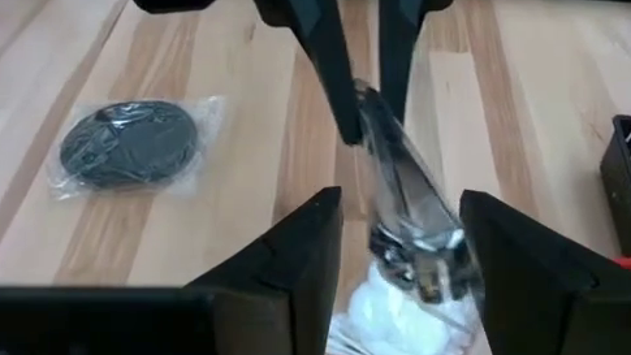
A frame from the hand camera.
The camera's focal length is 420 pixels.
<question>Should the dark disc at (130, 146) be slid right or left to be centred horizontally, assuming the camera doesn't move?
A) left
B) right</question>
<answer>B</answer>
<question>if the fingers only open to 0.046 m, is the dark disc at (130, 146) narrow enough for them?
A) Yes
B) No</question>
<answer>B</answer>
